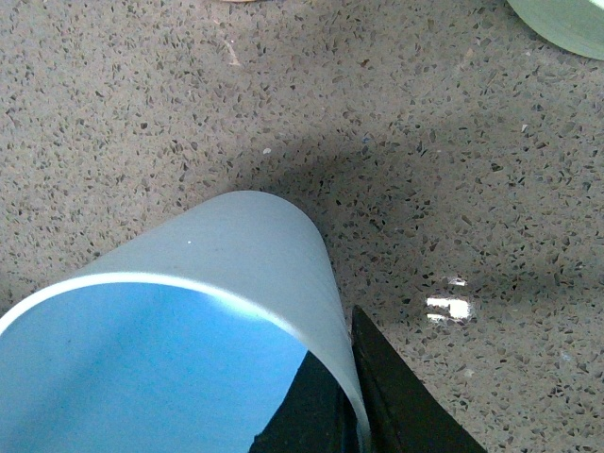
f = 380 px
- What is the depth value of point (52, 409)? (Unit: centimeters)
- 8.7 centimeters
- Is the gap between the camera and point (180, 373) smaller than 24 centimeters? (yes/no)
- yes
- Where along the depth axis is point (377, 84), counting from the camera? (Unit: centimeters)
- 13.9 centimeters
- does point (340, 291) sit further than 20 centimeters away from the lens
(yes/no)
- no
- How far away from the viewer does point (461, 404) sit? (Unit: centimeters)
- 14.4 centimeters
